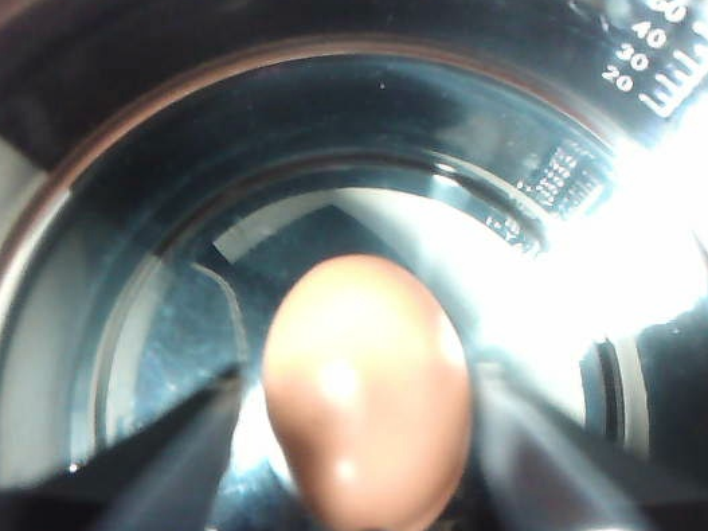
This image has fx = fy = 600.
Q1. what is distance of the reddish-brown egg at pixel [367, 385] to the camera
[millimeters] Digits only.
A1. 112

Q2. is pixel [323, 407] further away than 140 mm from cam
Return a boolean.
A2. False

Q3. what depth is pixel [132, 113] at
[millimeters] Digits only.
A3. 163

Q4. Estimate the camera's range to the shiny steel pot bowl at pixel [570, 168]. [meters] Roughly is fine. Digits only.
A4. 0.16

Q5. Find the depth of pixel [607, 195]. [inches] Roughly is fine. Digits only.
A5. 6

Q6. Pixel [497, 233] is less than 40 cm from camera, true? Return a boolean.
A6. True

